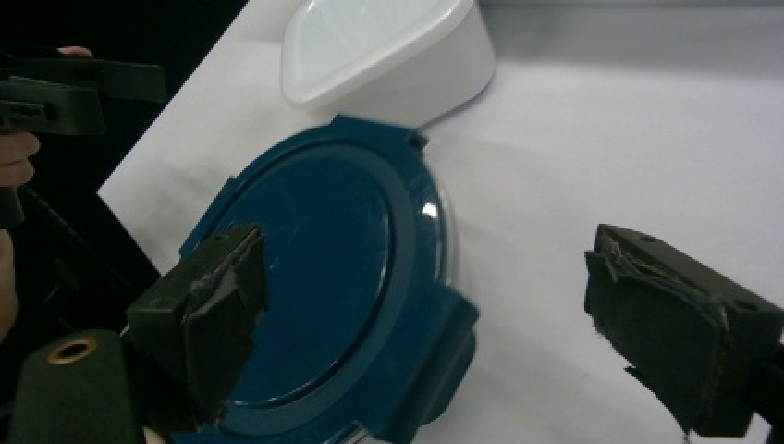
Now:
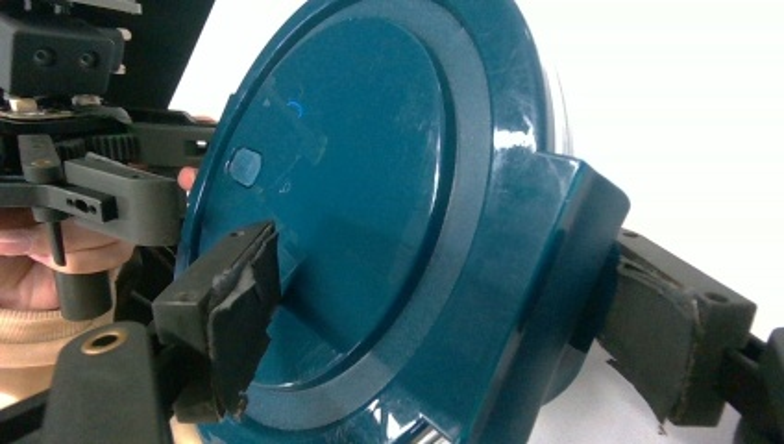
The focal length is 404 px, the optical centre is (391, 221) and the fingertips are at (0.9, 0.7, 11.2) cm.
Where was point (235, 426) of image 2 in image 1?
[214, 434]
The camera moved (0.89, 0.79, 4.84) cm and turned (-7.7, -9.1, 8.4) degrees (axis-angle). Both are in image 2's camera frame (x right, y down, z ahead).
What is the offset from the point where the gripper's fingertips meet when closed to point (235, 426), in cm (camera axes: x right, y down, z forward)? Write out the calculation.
Same point in image 1: (214, 434)
Lens distortion: small
Corrected for the turn = (214, 434) rotated by (7.7, 9.1, -8.4) degrees = (319, 377)
Disparity in x = 319 − 235 = 84 px
Pixels from centre = 319 − 391 = -72 px
Depth = (focal length × move right − pixels from centre × move ahead) ÷ disparity = (404 × 0.89 − (-72) × 4.84) ÷ 84 = (359.56 − (-348.48)) ÷ 84 = 708.04 ÷ 84 = 8.4 cm
Right of the camera = (x − centre x) × depth ÷ focal length = (235 − 391) × 8.4 ÷ 404 = -3.2 cm
Down from the camera = (y − centre y) × depth ÷ focal length = (426 − 221) × 8.4 ÷ 404 = 4.3 cm
From the fingertips = (right, down, depth) − fingertips = (-3.2, 4.3, 8.4) − (0.9, 0.7, 11.2) = (-4.1, 3.6, -2.8) cm
Is that point where the fingertips would close? no
